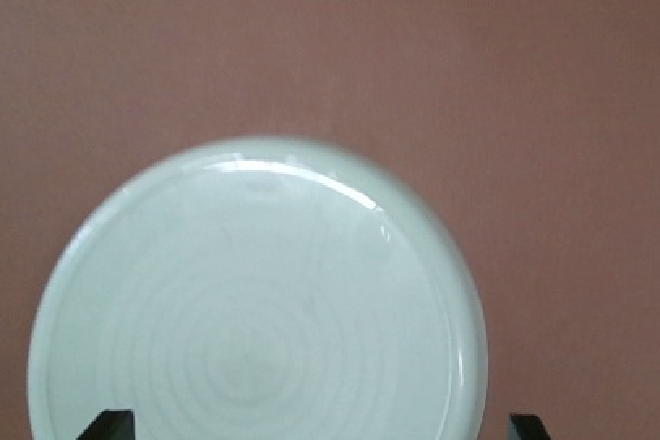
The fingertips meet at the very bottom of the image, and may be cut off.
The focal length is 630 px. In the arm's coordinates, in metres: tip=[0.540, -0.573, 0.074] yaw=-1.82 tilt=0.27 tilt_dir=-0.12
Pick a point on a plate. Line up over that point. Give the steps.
Plate: pixel (261, 296)
Where the gripper would land: (342, 388)
Offset right in the picture ≈ -0.031 m
Offset up in the picture ≈ 0.036 m
Picture right, in the arm's axes = (cos(yaw), sin(yaw)) = (cos(-1.82), sin(-1.82)) = (-0.247, -0.969)
Picture up, in the arm's axes = (-sin(yaw), cos(yaw)) = (0.969, -0.247)
Move = offset right · picture right + offset up · picture up = -0.031 · (-0.247, -0.969) + 0.036 · (0.969, -0.247) = (0.043, 0.021) m
Goal = tip + move = (0.540, -0.573) + (0.043, 0.021) = (0.583, -0.552) m
Length of the move = √(0.043² + 0.021²) = 0.048 m
Lined up before the move (within 0.02 m)? 0.048 ≥ 0.02, so no
